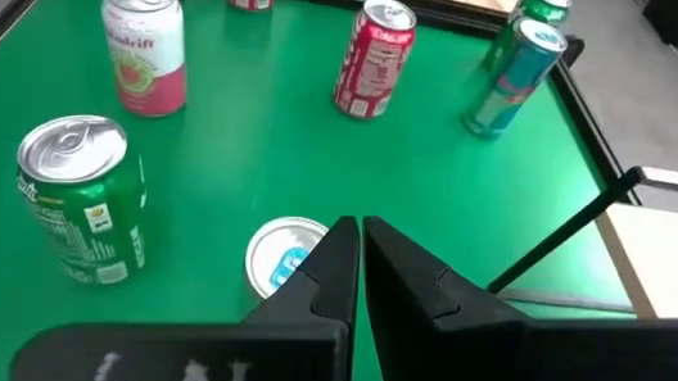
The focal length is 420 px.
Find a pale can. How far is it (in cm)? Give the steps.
Position in the image: (140, 7)
Endpoints: (110, 49), (184, 41)
Size in pixels = √((184 - 110)² + (49 - 41)²) = 74 px
Actual size ≈ 6.2 cm
Distance from the camera = focal length × actual size / size in pixels = 420 × 6.2 / 74 = 35.2 cm
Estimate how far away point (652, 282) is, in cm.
23.6
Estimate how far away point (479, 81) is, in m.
0.592
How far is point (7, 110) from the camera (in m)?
0.391
